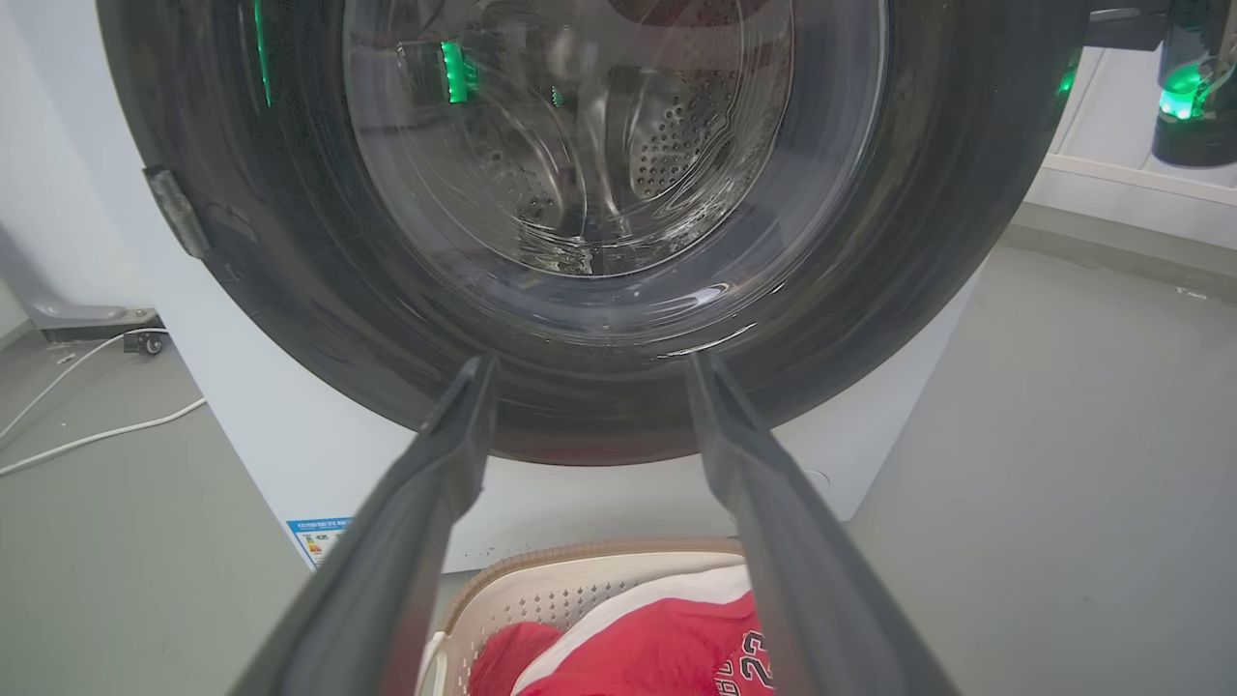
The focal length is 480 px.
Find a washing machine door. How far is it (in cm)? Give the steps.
Pixel: (291, 290)
Endpoints: (175, 232), (1002, 232)
Span in pixels = 1002 - 175 = 827 px
Actual span ≈ 47.6 cm
Depth = focal length × actual span / span in pixels = 480 × 47.6 / 827 = 27.6 cm
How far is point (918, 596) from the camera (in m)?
0.522
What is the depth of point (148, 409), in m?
0.751
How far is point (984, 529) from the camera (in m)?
0.595
